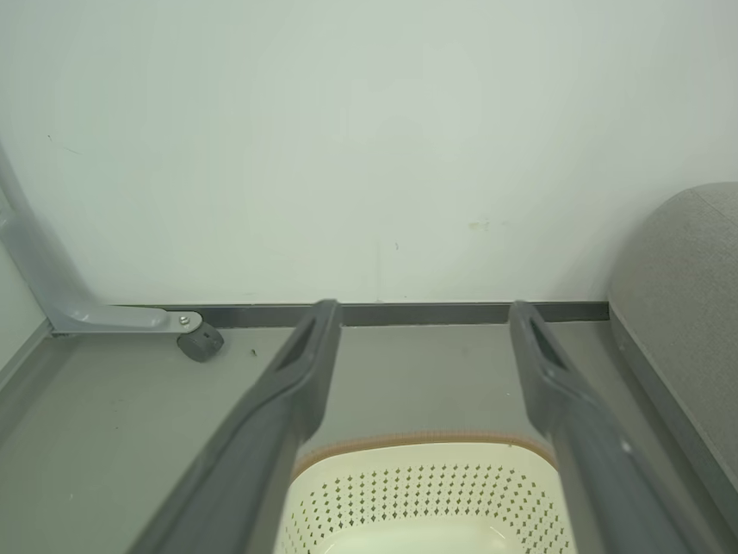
Input: How far is point (251,81) from where the picture was taken (cm)?
Output: 53.7 centimeters
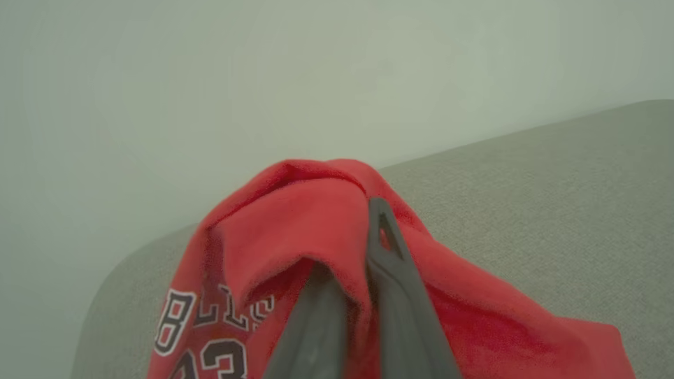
Input: How far is point (92,110) from where the picture was taken (cm)?
Output: 36.5 centimeters
